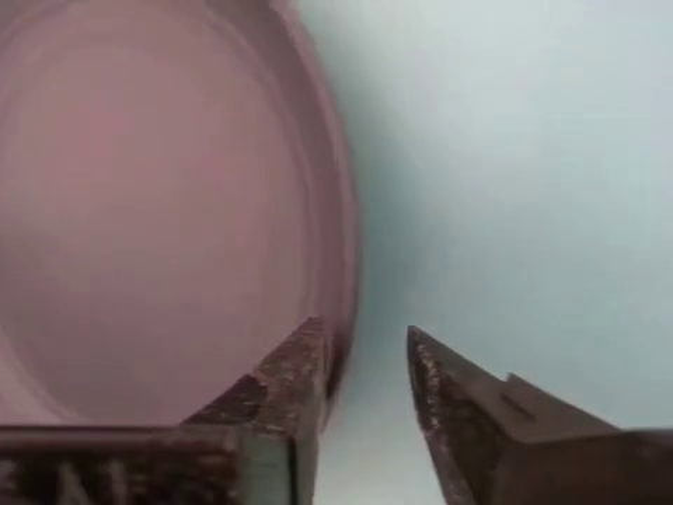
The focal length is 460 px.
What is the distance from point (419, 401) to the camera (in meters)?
0.09

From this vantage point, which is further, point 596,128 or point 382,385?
point 382,385

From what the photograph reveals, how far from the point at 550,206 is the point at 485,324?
0.03 m

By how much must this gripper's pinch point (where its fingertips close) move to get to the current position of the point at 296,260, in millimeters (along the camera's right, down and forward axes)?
(-17, -17, 20)

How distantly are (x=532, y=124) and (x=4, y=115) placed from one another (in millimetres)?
173

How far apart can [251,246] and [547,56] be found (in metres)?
0.09

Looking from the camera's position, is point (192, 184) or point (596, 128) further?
point (192, 184)

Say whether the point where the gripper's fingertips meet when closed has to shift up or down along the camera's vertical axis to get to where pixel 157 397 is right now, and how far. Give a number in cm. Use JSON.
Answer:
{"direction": "down", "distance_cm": 3.0}

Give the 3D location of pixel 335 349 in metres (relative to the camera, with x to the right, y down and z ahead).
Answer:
(0.000, 0.027, 0.124)

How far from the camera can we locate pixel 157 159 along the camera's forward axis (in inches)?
5.60

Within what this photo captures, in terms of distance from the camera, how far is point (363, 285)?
123 mm

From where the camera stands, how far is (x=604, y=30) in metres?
0.10

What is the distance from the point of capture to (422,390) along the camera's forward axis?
91 mm

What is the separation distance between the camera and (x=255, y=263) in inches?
5.28

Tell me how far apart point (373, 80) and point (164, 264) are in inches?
3.38

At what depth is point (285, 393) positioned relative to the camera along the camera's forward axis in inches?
2.66

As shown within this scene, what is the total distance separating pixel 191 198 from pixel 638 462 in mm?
128

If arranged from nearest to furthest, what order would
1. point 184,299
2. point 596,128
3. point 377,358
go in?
point 596,128
point 377,358
point 184,299

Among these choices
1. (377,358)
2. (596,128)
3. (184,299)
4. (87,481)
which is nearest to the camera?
(87,481)

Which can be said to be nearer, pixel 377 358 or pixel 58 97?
pixel 377 358

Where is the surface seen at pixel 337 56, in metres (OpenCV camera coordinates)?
(0.000, -0.053, 0.123)

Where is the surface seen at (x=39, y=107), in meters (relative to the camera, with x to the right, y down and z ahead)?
(-0.103, -0.051, 0.152)

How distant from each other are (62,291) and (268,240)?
0.09m

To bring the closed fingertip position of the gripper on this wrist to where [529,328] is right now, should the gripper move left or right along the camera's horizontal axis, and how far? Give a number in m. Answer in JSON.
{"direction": "right", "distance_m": 0.040}

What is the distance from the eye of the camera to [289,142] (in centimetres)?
12.8

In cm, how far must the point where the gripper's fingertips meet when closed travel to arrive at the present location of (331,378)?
2.2

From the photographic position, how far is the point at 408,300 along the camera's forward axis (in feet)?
0.39
